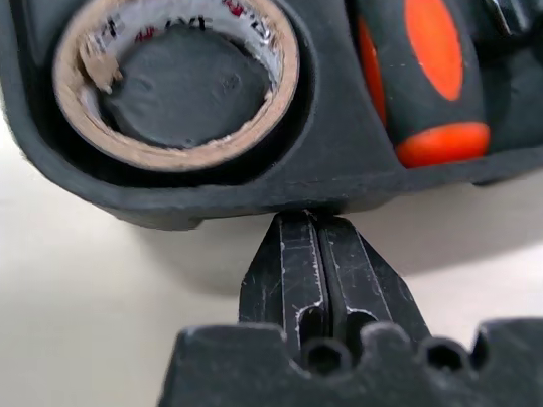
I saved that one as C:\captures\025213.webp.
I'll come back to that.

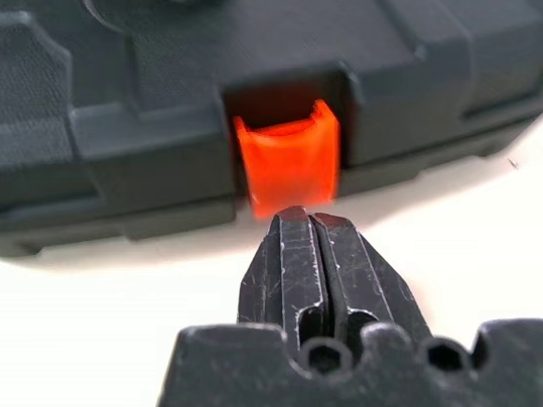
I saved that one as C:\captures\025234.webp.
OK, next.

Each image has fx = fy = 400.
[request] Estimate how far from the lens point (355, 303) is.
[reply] 6.2 centimetres
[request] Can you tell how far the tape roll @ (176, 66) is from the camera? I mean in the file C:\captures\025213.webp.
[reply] 9.9 centimetres
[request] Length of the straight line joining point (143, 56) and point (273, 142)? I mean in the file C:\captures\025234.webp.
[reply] 4.0 centimetres
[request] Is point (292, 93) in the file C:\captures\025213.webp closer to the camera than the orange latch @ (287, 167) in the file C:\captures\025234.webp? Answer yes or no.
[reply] Yes
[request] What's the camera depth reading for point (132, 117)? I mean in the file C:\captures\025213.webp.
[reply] 9.4 centimetres
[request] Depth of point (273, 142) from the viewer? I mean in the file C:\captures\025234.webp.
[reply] 10.2 centimetres
